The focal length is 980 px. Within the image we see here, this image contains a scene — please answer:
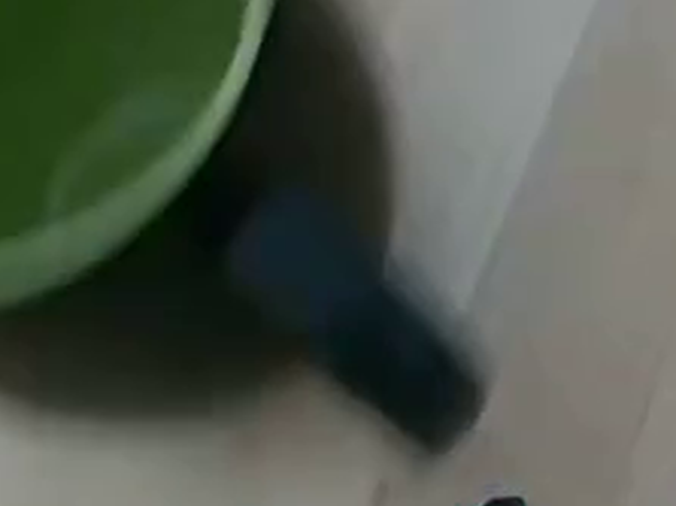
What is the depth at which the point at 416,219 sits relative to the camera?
22.9 centimetres

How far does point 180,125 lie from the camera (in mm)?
235

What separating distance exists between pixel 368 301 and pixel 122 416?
0.197ft

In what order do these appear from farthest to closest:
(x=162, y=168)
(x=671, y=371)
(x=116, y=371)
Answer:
(x=671, y=371) > (x=116, y=371) > (x=162, y=168)

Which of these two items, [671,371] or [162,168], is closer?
[162,168]

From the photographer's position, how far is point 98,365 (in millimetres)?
152

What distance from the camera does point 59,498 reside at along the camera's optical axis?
0.226 metres

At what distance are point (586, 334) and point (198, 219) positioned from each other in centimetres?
10.8

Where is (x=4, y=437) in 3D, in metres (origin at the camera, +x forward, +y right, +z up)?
(0.232, -0.073, -0.042)

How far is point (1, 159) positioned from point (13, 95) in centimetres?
1.2

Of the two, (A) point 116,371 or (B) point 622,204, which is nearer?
(A) point 116,371

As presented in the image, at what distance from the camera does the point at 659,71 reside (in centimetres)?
22.9

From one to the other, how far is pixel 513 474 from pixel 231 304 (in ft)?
0.285

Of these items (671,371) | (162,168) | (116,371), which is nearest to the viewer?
(162,168)

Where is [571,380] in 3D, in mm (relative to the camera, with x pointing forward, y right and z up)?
(211, 52, -28)

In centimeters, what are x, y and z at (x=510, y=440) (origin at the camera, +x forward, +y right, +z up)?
(21.0, 3.8, -4.1)

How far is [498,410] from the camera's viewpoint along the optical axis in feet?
0.697

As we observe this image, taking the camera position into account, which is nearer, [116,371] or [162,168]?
[162,168]

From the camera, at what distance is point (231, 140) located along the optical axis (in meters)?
0.134

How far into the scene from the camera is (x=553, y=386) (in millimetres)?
212

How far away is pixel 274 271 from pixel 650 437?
10.8cm

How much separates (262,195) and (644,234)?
112mm

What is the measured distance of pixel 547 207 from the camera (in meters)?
0.224
